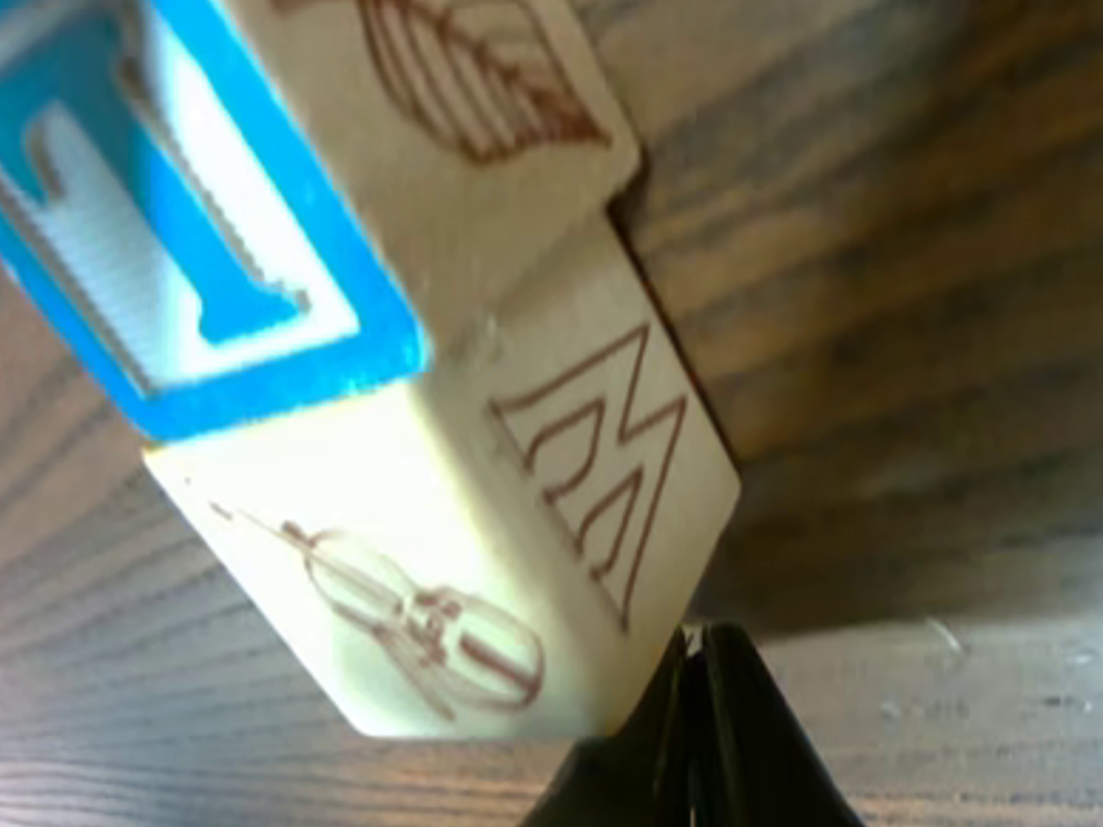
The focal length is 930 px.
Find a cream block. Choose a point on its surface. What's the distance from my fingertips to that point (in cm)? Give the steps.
Where the fingertips would meet: pixel (686, 673), depth ~ 9.5 cm
Cream block: pixel (459, 524), depth ~ 5.9 cm
Forward = object depth - fingertip depth = 5.9 - 9.5 = -3.6 cm
Right of the fingertips ~ -1.5 cm
Down from the fingertips ~ -2.3 cm
Straight-line distance = sqrt(forward**2 + right**2 + down**2) = sqrt((-3.6)**2 + (-1.5)**2 + (-2.3)**2) = 4.5 cm
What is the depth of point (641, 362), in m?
0.077
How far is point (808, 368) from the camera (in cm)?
8.0
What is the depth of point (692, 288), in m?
0.080
